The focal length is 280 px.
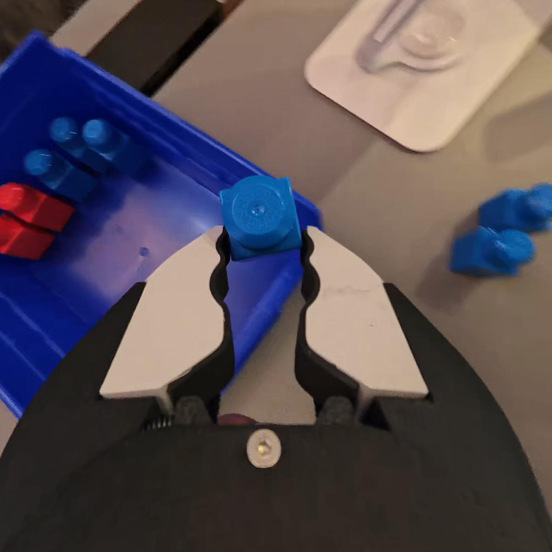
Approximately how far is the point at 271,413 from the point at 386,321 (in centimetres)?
21.5

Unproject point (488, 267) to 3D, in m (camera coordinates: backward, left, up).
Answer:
(-0.221, -0.162, 0.009)

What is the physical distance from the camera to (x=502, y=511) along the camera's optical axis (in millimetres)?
50

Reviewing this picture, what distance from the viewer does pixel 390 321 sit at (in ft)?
0.265

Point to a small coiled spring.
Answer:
(157, 424)

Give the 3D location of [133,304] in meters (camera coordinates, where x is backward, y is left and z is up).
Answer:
(-0.083, 0.042, -0.008)

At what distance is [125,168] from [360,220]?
9.70 inches

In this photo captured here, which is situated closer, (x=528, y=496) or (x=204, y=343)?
(x=528, y=496)

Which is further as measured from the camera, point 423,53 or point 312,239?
point 423,53

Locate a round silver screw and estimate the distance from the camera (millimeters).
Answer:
(263, 450), 54 millimeters

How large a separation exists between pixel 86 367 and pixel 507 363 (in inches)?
11.93

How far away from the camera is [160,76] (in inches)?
12.44

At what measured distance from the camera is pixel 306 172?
0.281 metres

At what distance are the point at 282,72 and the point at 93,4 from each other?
10.99 inches

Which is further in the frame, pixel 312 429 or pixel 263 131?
pixel 263 131

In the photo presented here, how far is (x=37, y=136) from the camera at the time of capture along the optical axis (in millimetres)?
251

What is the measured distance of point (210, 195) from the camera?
0.286 metres

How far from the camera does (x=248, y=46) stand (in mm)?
301

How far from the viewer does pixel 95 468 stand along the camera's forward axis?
0.048m
